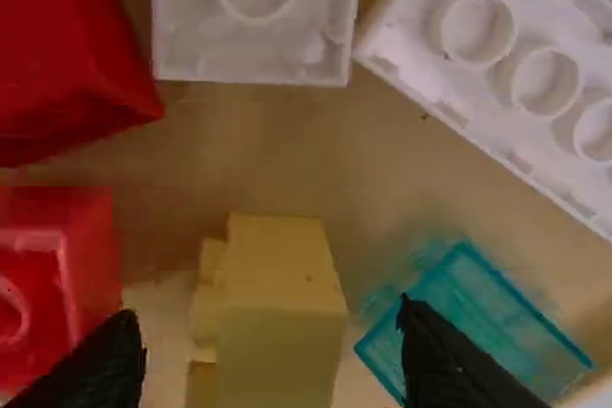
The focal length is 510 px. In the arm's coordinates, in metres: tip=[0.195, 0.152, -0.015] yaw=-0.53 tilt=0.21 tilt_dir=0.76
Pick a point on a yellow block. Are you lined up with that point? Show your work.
Yellow block: pixel (275, 354)
Going straight down, the gripper lands at: (273, 335)
Offset right in the picture: about -0.001 m
Offset up in the picture: about 0.009 m, after correcting for the viewing angle (in raw pixels, the point is below the landing spot)
Picture right, in the arm's axes = (cos(yaw), sin(yaw)) = (cos(-0.53), sin(-0.53)) = (0.863, -0.506)
Picture up, in the arm's axes = (-sin(yaw), cos(yaw)) = (0.506, 0.863)
Move = offset right * picture right + offset up * picture up = -0.001 * (0.863, -0.506) + 0.009 * (0.506, 0.863) = (0.004, 0.008) m
New position = tip + move = (0.195, 0.152) + (0.004, 0.008) = (0.199, 0.160) m
Length of the move = sqrt(0.004^2 + 0.008^2) = 0.009 m
Lined up (within 0.02 m)? 0.009 < 0.02, so yes
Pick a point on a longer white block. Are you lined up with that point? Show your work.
Longer white block: pixel (561, 79)
Going straight down, the gripper lands at: (273, 335)
Offset right in the picture: about 0.049 m
Offset up in the picture: about 0.047 m
Picture right, in the arm's axes = (cos(yaw), sin(yaw)) = (cos(-0.53), sin(-0.53)) = (0.863, -0.506)
Picture up, in the arm's axes = (-sin(yaw), cos(yaw)) = (0.506, 0.863)
Move = offset right * picture right + offset up * picture up = 0.049 * (0.863, -0.506) + 0.047 * (0.506, 0.863) = (0.066, 0.016) m
New position = tip + move = (0.195, 0.152) + (0.066, 0.016) = (0.261, 0.168) m
Length of the move = sqrt(0.066^2 + 0.016^2) = 0.068 m
Lined up (within 0.02 m)? 0.068 >= 0.02, so no
